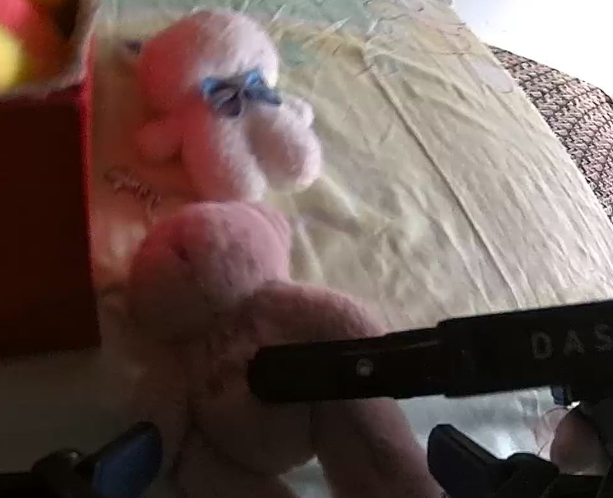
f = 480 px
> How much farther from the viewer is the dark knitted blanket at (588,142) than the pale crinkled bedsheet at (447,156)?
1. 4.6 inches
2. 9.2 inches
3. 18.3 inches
3
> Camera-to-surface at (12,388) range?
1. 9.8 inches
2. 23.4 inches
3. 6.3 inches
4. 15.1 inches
3
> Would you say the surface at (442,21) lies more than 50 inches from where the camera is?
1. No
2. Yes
1
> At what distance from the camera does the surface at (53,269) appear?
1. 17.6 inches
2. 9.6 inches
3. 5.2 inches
3
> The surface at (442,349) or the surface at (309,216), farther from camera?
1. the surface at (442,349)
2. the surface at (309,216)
2
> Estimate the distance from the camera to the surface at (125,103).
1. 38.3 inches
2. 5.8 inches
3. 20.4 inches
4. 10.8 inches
4
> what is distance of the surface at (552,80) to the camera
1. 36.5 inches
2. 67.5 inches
1
